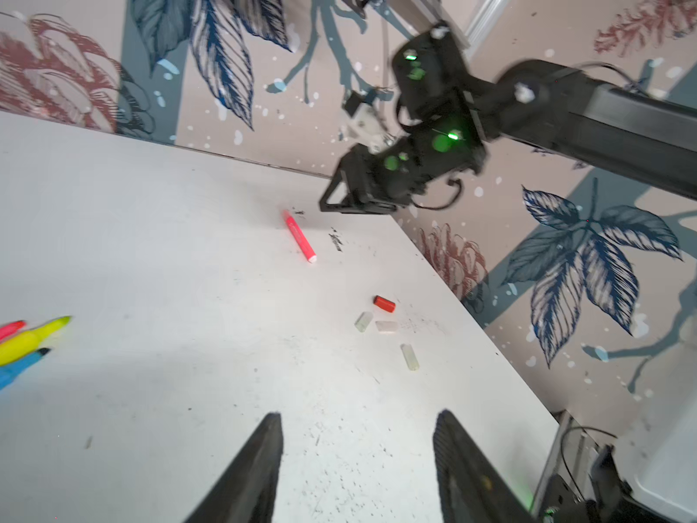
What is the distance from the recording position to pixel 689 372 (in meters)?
0.263

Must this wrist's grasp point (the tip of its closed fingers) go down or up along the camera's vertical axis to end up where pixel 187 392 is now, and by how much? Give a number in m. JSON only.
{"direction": "down", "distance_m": 0.064}

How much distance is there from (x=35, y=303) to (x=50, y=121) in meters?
0.333

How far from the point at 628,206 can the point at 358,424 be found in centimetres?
60.3

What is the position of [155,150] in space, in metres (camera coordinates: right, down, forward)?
(-0.314, -0.171, 0.488)

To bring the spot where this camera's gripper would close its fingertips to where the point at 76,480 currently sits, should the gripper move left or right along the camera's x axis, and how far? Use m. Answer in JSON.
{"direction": "left", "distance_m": 0.188}

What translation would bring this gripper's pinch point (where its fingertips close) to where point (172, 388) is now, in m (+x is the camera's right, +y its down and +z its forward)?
(-0.162, 0.059, 0.181)

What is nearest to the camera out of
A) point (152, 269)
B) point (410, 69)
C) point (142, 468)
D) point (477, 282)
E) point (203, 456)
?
point (142, 468)

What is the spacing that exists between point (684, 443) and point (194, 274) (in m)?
0.521

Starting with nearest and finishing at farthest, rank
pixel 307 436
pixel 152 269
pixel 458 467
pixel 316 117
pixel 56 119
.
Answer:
1. pixel 458 467
2. pixel 307 436
3. pixel 152 269
4. pixel 56 119
5. pixel 316 117

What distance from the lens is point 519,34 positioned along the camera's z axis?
63.9 centimetres

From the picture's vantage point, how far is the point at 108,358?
0.873ft

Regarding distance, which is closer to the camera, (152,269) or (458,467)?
(458,467)

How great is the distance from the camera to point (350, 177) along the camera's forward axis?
13.75 inches

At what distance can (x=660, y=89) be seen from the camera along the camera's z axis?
0.488m

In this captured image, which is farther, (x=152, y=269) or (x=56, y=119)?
(x=56, y=119)

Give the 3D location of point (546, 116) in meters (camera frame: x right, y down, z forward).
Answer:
(0.168, -0.115, 0.242)

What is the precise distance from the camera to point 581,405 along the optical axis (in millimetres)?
608

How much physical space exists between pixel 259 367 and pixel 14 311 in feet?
0.685

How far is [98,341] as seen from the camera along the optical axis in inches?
10.66

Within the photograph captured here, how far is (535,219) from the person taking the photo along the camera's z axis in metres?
0.638

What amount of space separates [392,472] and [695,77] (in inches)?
28.92

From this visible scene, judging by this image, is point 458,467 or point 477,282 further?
point 477,282

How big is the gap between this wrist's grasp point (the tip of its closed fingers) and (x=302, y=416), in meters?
0.256

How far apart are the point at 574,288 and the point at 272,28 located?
0.750 metres

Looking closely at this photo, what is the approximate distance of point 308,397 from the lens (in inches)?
13.38

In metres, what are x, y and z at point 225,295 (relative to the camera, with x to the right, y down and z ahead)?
(-0.152, 0.039, 0.371)
